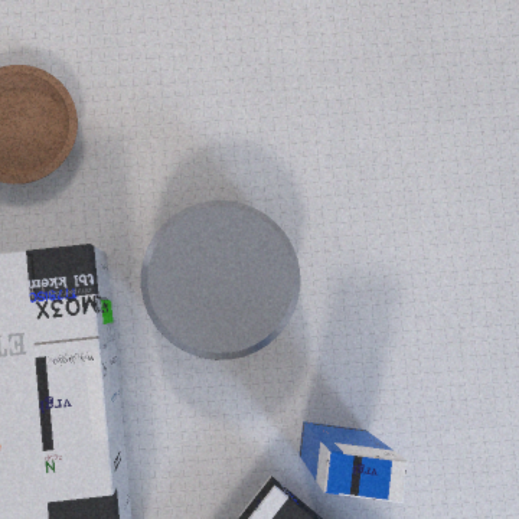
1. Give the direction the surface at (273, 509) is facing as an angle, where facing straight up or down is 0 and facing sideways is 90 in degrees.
0°.
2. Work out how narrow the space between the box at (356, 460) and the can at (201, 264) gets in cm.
5.0 centimeters.
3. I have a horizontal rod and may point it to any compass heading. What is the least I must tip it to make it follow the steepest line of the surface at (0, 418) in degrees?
0°.
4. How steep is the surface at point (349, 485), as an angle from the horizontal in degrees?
0°.
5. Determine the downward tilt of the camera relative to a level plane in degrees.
83°.
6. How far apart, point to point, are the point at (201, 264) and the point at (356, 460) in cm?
12.1 centimeters.
